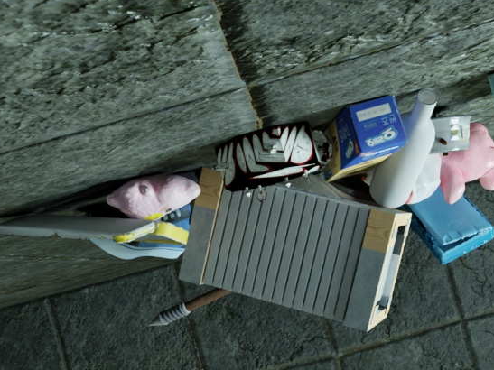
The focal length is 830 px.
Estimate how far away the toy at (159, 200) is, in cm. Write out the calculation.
Endpoints: (107, 203), (197, 183)
True span ≈ 10.8 cm
Apparent span = √((197 − 107)² + (203 − 183)²) = 92 px
Depth = focal length × true span ÷ apparent span = 830 × 10.8 ÷ 92 = 97.4 cm
